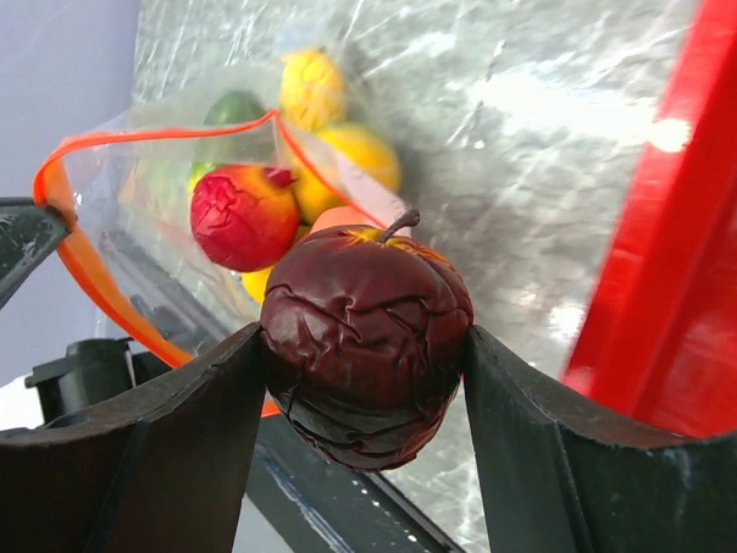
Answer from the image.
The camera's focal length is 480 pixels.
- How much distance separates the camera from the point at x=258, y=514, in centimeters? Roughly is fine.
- 49 centimeters
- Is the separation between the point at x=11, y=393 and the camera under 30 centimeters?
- no
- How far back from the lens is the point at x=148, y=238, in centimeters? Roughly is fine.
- 60 centimeters
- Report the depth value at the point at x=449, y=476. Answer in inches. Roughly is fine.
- 13 inches
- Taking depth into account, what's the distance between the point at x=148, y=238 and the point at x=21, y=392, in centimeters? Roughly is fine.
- 23 centimeters
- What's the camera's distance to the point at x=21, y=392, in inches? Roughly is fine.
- 17 inches
